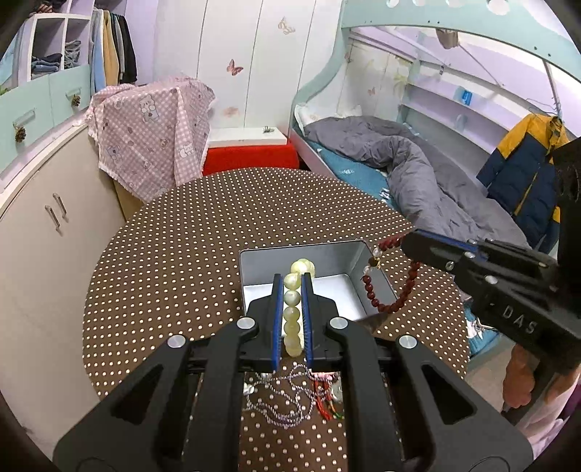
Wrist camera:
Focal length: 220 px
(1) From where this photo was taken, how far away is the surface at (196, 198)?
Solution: 371 mm.
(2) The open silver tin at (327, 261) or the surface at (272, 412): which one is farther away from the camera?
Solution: The open silver tin at (327, 261).
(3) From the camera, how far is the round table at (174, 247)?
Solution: 285 mm.
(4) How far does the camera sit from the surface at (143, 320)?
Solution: 197 mm.
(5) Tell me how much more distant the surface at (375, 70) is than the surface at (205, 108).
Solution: 334 mm.
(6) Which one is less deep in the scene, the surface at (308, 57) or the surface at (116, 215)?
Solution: The surface at (116, 215).
